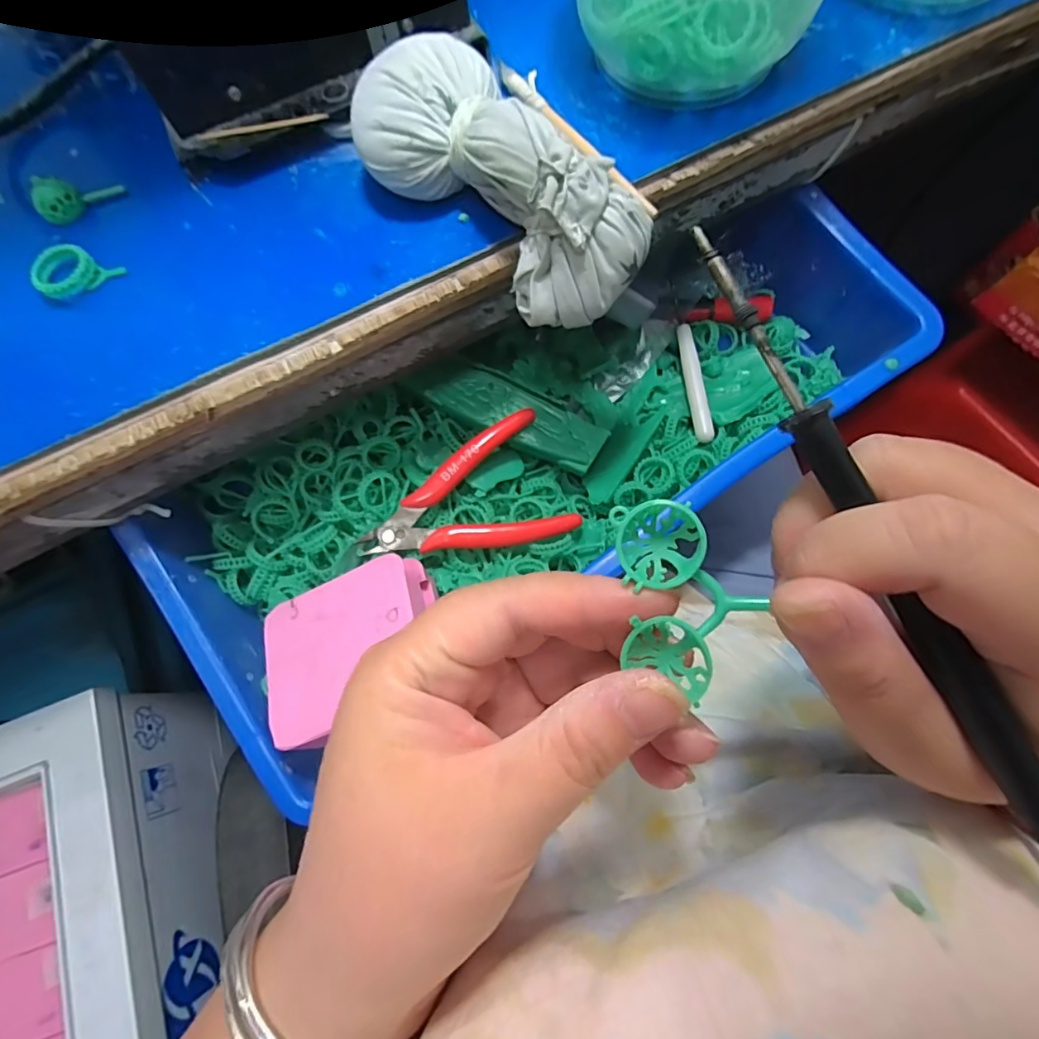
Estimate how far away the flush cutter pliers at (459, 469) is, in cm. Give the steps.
Edges: (358, 554), (534, 411)
Physical size across the view: about 13.0 cm
Apparent size = sqrt((534 - 358)^2 + (554 - 411)^2) = 227 px
Focal length: about 510 px
Distance from the camera = focal length * physical size / apparent size = 510 * 13.0 / 227 = 29.2 cm
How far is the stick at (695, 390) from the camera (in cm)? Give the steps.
Edges: (680, 323), (707, 443)
Physical size across the view: about 7.9 cm
Apparent size = sqrt((707 - 680)^2 + (443 - 323)^2) = 123 px
Distance from the camera = focal length * physical size / apparent size = 510 * 7.9 / 123 = 32.8 cm
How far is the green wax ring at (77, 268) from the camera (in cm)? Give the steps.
Edges: (43, 297), (123, 267)
Physical size across the view: about 3.8 cm
Apparent size = sqrt((123 - 43)^2 + (297 - 267)^2) = 85 px
Distance from the camera = focal length * physical size / apparent size = 510 * 3.8 / 85 = 22.8 cm
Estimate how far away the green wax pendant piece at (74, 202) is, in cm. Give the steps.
Edges: (30, 182), (126, 192)
Physical size across the view: about 4.6 cm
Apparent size = sqrt((126 - 30)^2 + (192 - 182)^2) = 97 px
Distance from the camera = focal length * physical size / apparent size = 510 * 4.6 / 97 = 24.2 cm
